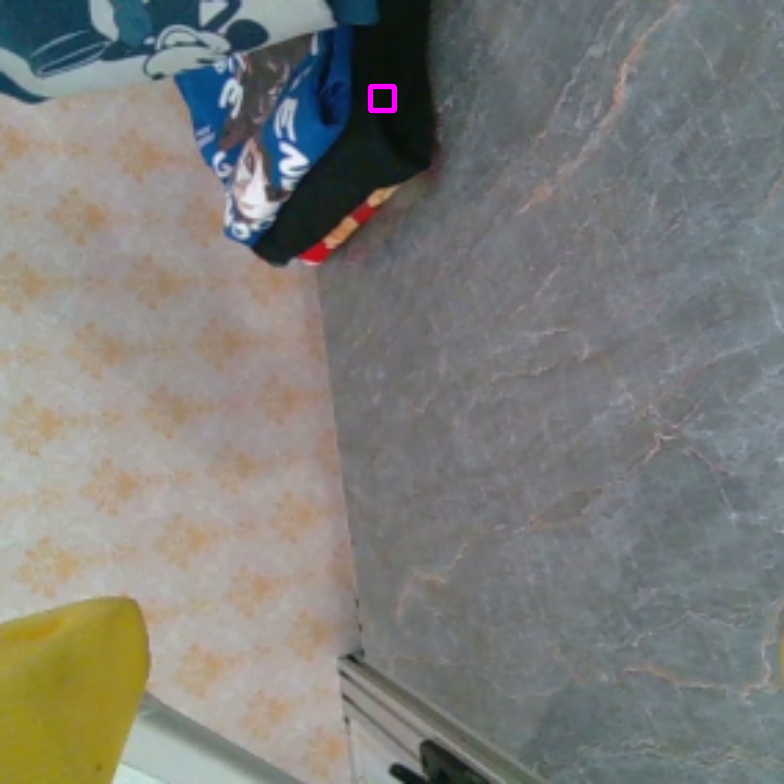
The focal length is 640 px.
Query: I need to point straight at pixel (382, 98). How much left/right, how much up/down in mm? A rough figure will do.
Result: Left: 56 mm / up: 59 mm
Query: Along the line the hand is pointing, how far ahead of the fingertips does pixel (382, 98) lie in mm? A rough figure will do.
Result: Approx. 418 mm
